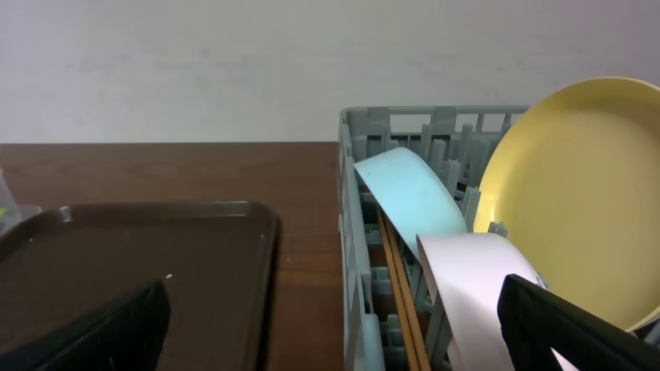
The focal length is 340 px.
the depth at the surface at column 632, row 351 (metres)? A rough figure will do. It's about 0.06 m away.
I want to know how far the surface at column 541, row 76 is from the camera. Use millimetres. Estimated at 562 mm.
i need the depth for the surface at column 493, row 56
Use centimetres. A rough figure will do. Depth: 55 cm.
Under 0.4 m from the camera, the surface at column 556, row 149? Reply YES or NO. YES
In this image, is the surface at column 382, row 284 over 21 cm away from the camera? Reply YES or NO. YES
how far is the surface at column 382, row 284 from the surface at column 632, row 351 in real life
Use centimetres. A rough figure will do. Close to 25 cm.
